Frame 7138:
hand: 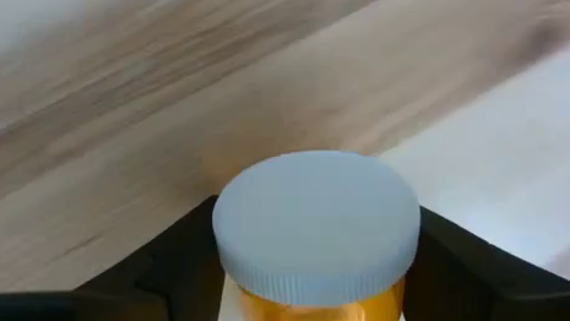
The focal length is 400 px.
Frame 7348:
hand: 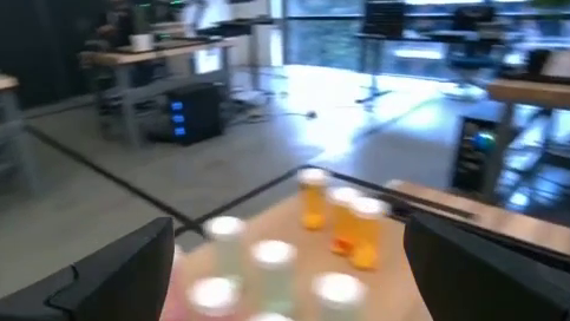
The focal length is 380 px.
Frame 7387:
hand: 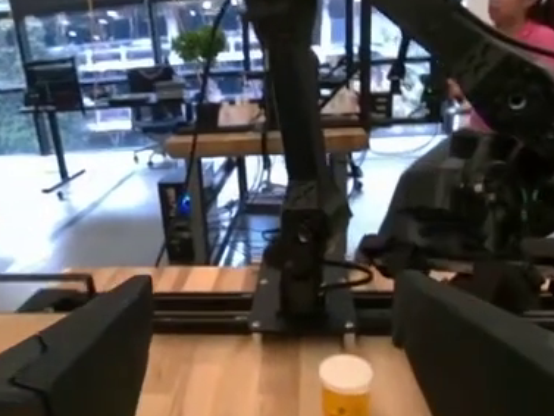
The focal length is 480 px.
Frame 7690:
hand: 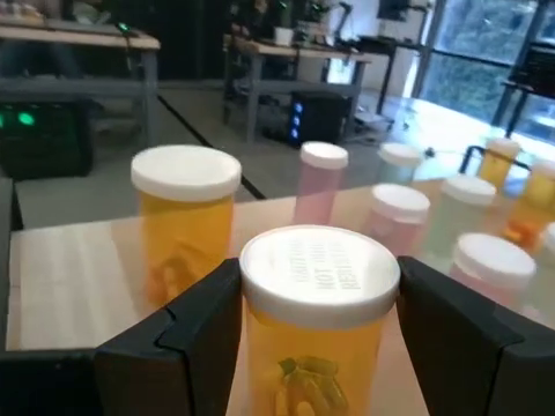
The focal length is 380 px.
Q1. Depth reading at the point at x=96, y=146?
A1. 107.8 in

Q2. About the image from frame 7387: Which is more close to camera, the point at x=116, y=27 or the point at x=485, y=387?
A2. the point at x=485, y=387

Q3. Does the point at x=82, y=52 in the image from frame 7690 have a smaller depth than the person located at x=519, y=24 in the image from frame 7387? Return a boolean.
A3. false

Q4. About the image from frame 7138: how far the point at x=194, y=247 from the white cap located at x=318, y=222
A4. 1.0 in

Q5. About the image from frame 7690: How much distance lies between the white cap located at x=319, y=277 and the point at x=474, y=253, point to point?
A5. 2.8 in

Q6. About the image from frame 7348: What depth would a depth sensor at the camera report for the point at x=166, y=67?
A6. 137.2 in

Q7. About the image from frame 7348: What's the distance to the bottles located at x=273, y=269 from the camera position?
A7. 10.3 in

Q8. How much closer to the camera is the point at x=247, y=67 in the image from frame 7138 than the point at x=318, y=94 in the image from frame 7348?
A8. 178.3 in

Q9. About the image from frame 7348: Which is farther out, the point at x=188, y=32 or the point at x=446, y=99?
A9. the point at x=446, y=99

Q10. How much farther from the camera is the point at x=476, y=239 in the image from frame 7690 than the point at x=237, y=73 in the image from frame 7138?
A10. 1.5 in

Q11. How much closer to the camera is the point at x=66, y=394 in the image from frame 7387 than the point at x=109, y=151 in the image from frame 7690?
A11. 103.8 in

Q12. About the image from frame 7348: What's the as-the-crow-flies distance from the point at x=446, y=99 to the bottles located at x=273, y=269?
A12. 173.8 in

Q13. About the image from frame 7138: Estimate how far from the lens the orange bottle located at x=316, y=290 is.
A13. 2.9 in

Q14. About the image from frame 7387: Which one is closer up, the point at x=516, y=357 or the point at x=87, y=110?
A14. the point at x=516, y=357

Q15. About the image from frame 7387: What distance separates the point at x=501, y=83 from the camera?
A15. 15.7 in

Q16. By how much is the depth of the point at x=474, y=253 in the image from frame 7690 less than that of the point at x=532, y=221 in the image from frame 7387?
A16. 11.3 in

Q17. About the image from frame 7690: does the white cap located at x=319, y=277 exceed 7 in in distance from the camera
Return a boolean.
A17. false

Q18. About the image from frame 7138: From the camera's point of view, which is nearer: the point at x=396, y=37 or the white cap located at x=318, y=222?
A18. the white cap located at x=318, y=222

